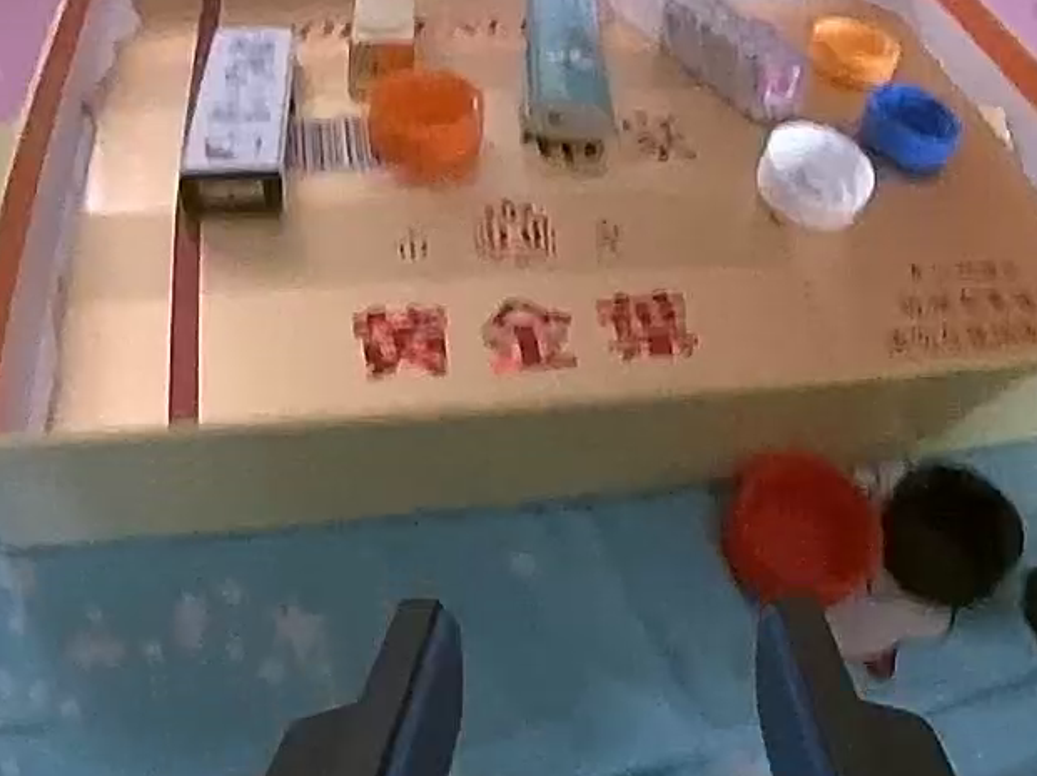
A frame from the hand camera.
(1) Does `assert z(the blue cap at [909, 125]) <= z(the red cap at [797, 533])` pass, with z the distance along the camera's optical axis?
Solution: no
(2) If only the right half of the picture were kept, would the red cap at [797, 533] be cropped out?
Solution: no
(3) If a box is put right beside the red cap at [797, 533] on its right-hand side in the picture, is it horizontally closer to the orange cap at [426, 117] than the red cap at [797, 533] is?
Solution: no
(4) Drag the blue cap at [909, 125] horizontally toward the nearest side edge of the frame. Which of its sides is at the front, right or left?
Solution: right
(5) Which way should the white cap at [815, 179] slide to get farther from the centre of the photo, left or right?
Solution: right
